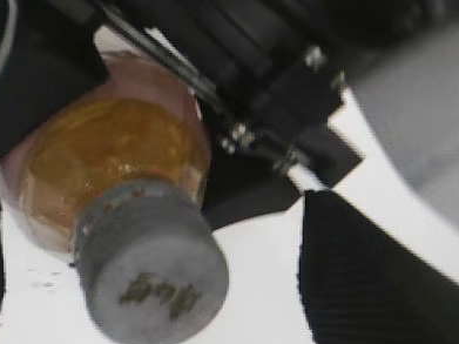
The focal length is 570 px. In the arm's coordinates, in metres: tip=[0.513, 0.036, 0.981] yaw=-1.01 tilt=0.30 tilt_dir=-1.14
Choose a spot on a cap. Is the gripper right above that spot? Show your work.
Cap: at (150, 280)
Spot straight below the gripper: (157, 240)
Error right in the image ≈ -0.005 m
Error up in the image ≈ 0.001 m
Image right, in the arm's axes = (cos(yaw), sin(yaw)) = (cos(-1.01), sin(-1.01)) = (0.532, -0.847)
Image up, in the arm's axes = (-sin(yaw), cos(yaw)) = (0.847, 0.532)
Move = error right × image right + error up × image up = -0.005 × (0.532, -0.847) + 0.001 × (0.847, 0.532) = (-0.002, 0.005) m
Target = tip + move = (0.513, 0.036) + (-0.002, 0.005) = (0.511, 0.041) m
Length of the move = √((-0.002)² + 0.005²) = 0.005 m
Lined up (within 0.02 m)? 0.005 < 0.02, so yes
